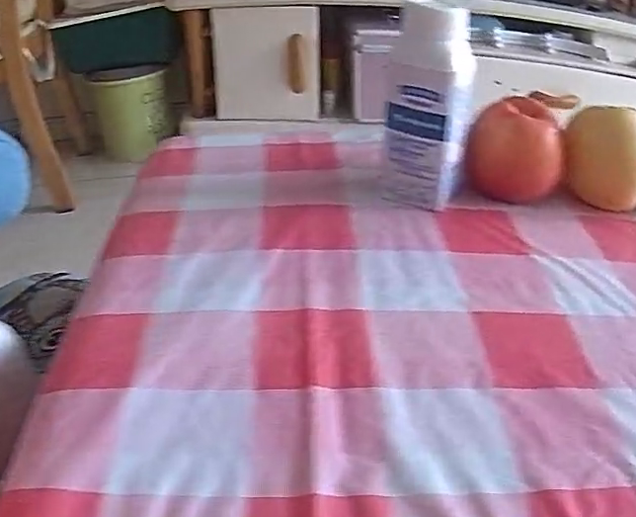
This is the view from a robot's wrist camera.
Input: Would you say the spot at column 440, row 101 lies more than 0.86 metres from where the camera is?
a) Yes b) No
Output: b
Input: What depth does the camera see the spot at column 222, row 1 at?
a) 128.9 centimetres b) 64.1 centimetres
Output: a
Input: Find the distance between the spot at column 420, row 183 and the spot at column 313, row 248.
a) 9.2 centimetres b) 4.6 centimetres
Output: a
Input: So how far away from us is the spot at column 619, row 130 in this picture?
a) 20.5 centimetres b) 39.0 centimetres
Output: b
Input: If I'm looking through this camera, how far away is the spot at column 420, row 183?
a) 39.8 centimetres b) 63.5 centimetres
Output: a
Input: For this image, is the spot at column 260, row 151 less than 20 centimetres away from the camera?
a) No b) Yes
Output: a
